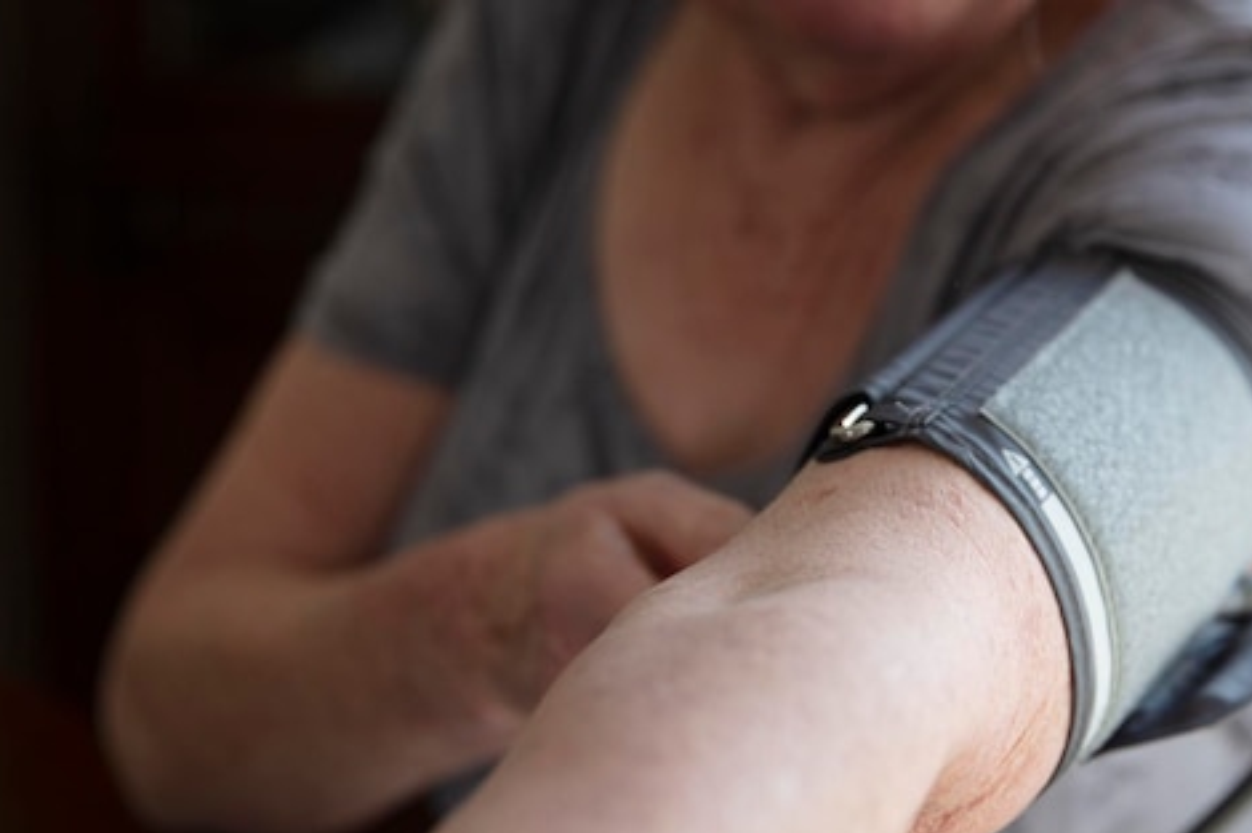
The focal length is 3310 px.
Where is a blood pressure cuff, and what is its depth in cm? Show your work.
Location: (1106, 475)
Edge pixels: (1000, 283), (1234, 703)
Apparent size = sqrt((1234 - 1000)^2 + (703 - 283)^2) = 481 px
Real size: about 13.0 cm
Depth = focal length * real size / apparent size = 3310 * 13.0 / 481 = 89.5 cm
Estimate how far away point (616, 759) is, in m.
0.720
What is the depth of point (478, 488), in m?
1.276
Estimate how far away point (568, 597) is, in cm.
96.4
